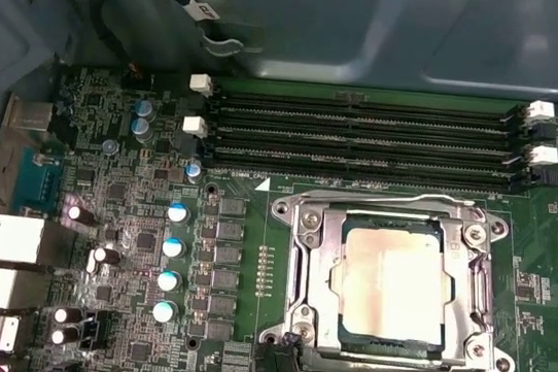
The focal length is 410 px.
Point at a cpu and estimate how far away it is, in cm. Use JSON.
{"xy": [393, 285], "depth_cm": 16.6}
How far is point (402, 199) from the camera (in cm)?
17.2
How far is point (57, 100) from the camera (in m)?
0.193
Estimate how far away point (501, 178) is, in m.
0.179
